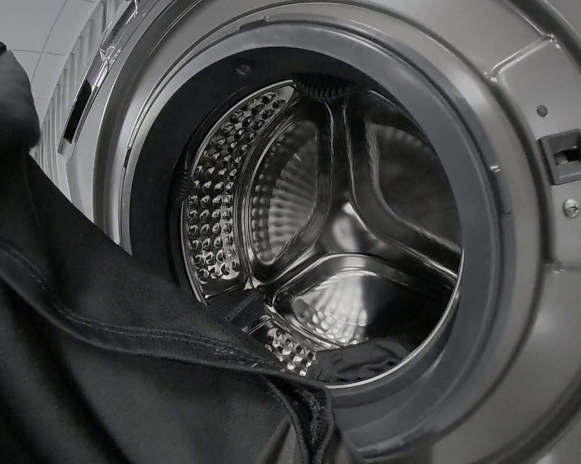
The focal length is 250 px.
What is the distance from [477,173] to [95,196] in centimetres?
36.5

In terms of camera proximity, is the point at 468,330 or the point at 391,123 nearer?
the point at 468,330

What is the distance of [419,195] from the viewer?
1.188 ft

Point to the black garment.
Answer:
(129,377)

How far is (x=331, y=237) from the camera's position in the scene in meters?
0.428

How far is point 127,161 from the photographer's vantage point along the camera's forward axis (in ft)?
0.710

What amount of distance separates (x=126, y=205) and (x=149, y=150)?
6.1 centimetres

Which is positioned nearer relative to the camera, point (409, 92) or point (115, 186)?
point (409, 92)

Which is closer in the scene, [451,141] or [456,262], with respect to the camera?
[451,141]

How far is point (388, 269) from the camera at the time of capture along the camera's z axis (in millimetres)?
385

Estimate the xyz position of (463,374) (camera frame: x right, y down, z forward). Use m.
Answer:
(0.085, 0.066, 0.092)

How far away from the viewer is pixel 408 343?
9.00 inches

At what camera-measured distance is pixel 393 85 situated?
0.102 meters

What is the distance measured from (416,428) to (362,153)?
37.7cm

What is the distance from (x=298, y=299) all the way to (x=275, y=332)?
8.4 cm

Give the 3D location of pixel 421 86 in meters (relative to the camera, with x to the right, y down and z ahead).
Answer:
(0.055, -0.066, 0.096)

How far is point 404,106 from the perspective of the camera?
10.3 centimetres

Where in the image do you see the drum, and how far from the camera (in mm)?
(323,223), 426 mm

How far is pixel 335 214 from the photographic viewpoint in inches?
16.40
